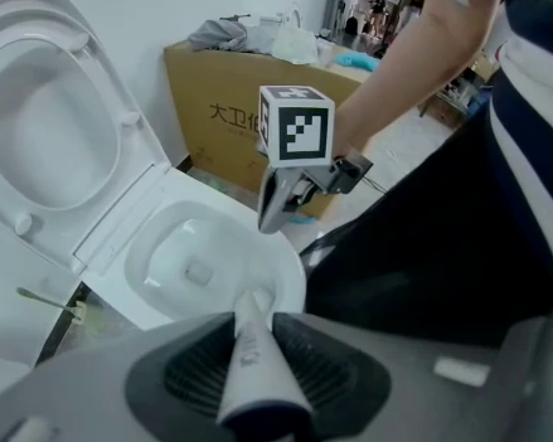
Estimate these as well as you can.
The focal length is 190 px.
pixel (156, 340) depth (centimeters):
6.3
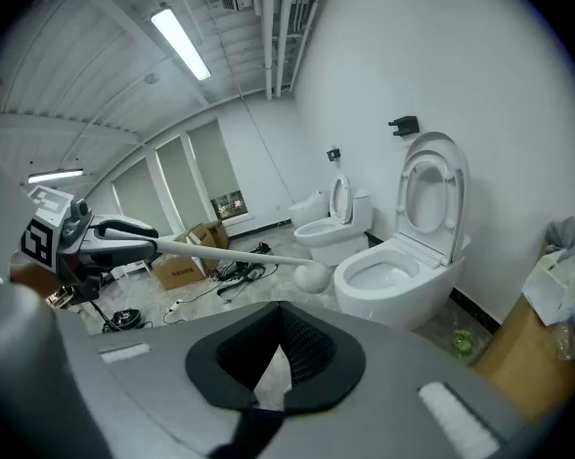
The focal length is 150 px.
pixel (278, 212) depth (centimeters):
309.5
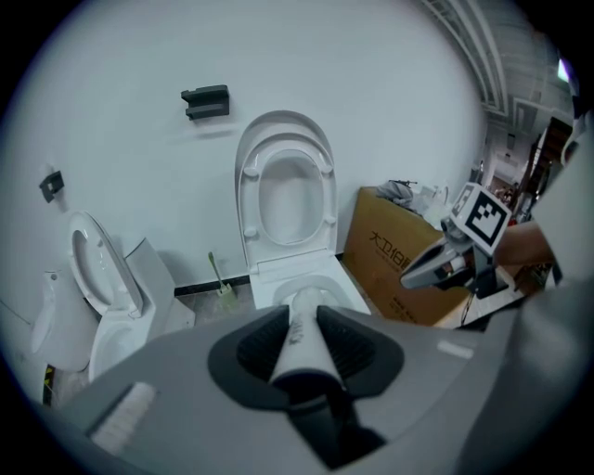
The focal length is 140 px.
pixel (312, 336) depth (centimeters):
8.6
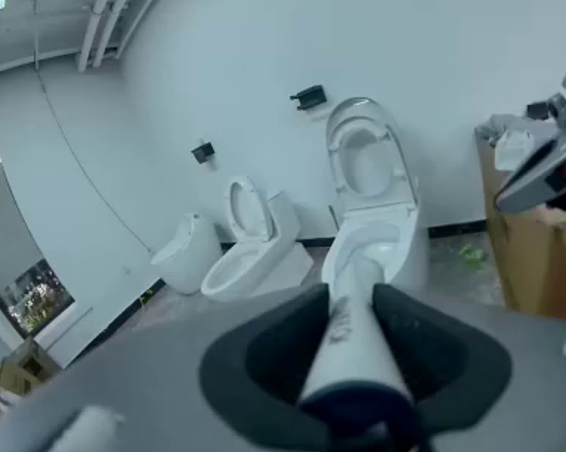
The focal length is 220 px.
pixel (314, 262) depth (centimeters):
172.5
